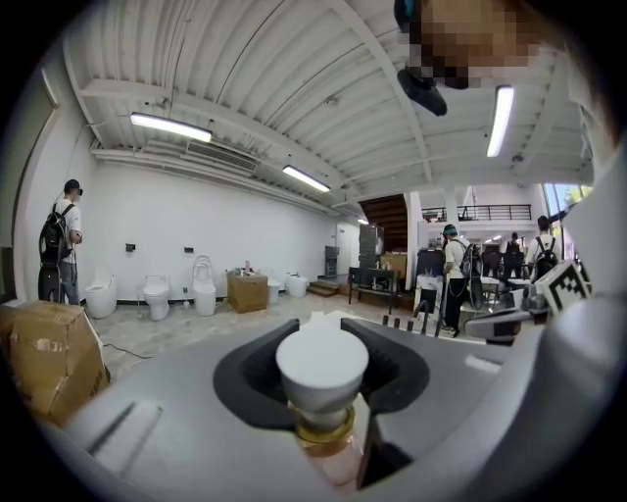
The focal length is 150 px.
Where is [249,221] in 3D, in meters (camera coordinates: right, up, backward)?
(-1.501, 0.650, -3.110)

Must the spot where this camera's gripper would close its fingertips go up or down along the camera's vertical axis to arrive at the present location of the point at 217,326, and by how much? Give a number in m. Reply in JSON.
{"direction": "down", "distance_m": 1.032}

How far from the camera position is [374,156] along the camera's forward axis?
2213 mm

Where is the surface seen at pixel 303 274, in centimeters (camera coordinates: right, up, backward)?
(-38.0, -71.3, -428.8)

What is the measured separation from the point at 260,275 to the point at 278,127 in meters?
2.584

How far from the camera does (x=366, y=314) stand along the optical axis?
8.521ft

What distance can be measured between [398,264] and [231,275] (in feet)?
11.244

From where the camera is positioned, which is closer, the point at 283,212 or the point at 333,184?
the point at 333,184

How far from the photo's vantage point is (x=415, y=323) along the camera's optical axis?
2.101 m

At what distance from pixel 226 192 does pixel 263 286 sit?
2.095 metres

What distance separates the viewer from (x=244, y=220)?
3.030 metres

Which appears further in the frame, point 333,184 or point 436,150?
point 333,184

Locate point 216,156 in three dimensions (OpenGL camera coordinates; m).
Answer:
(-1.635, 1.532, -1.891)

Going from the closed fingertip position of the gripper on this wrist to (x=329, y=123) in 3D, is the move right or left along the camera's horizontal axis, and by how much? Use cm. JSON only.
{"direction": "right", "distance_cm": 17.3}

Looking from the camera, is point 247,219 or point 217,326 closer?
point 217,326

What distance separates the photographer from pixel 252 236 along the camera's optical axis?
3.168 m

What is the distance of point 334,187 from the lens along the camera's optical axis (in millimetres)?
3530

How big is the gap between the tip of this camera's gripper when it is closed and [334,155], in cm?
282.0

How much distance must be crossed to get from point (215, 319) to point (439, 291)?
142.69 inches

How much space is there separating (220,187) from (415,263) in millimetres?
4712

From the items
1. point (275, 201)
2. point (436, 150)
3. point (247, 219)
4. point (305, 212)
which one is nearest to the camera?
point (436, 150)

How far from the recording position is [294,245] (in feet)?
13.308

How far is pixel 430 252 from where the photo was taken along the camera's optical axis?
2638 millimetres

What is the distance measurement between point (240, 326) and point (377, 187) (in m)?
3.926

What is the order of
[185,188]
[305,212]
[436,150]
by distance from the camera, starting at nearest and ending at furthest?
[436,150] → [185,188] → [305,212]

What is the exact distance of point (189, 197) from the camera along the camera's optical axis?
218.2cm

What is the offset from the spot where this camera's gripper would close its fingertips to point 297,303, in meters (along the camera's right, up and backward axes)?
(-0.415, -1.110, -2.960)
